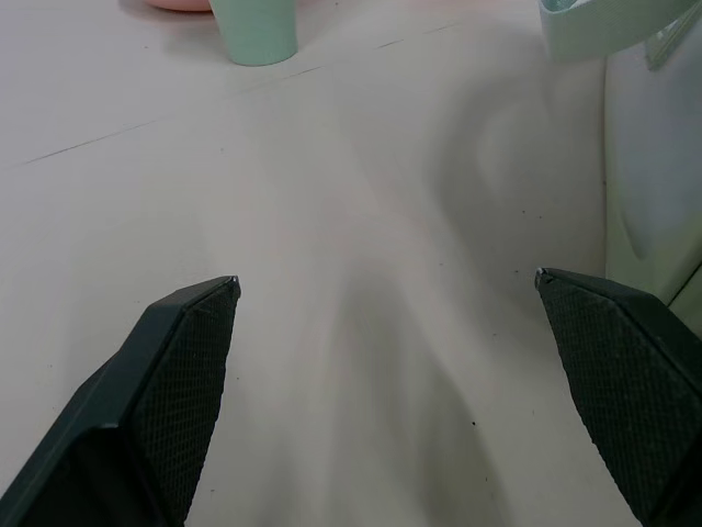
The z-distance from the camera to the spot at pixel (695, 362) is 0.060 meters.
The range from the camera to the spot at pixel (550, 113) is 0.242 meters.
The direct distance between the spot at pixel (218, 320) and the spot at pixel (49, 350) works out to 0.114 meters.
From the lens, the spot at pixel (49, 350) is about 0.159 meters away.
